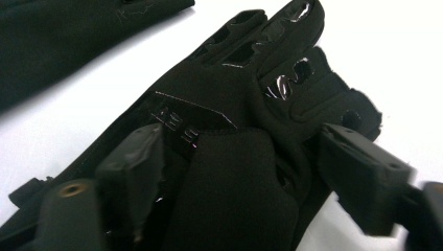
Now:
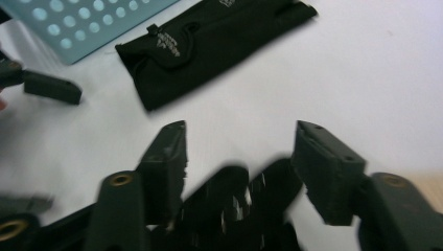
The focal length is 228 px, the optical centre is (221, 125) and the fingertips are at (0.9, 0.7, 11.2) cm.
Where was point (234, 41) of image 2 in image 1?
[47, 43]
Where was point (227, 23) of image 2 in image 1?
[37, 10]
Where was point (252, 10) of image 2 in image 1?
out of view
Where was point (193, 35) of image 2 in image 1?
out of view
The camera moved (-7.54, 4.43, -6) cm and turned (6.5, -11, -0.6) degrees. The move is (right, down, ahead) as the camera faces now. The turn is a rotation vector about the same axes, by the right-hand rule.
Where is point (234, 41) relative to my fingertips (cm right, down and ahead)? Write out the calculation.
In image 1: (47, 43)
Lens distortion: small
Corrected for the turn = (47, 43) rotated by (-6.5, 11, 0.6) degrees = (113, 77)
Disparity in x = 113 - 234 = -121 px
Pixels from centre = 113 - 221 = -108 px
Depth = (focal length × move right - pixels from centre × move ahead) / disparity = (228 × (-7.54) - (-108) × (-6)) / (-121) = (-1719.12 - 648) / (-121) = -2367.12 / (-121) = 19.6 cm
Right of the camera = (x - centre x) × depth / focal length = (234 - 221) × 19.6 / 228 = 1.1 cm
Down from the camera = (y - centre y) × depth / focal length = (41 - 125) × 19.6 / 228 = -7.2 cm
Offset = (right, down, depth) - fingertips = (1.1, -7.2, 19.6) - (0.9, 0.7, 11.2) = (0.2, -7.9, 8.4) cm
If I closed now, would that point be between the fingertips? no
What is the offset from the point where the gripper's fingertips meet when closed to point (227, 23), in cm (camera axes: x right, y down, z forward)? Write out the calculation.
In image 1: (37, 10)
Lens distortion: small
Corrected for the turn = (37, 10) rotated by (-6.5, 11, 0.6) degrees = (107, 51)
Disparity in x = 107 - 227 = -120 px
Pixels from centre = 107 - 221 = -114 px
Depth = (focal length × move right - pixels from centre × move ahead) / disparity = (228 × (-7.54) - (-114) × (-6)) / (-120) = (-1719.12 - 684) / (-120) = -2403.12 / (-120) = 20.0 cm
Right of the camera = (x - centre x) × depth / focal length = (227 - 221) × 20.0 / 228 = 0.5 cm
Down from the camera = (y - centre y) × depth / focal length = (23 - 125) × 20.0 / 228 = -8.9 cm
Offset = (right, down, depth) - fingertips = (0.5, -8.9, 20.0) - (0.9, 0.7, 11.2) = (-0.4, -9.6, 8.8) cm
If I closed now, would that point be between the fingertips? no
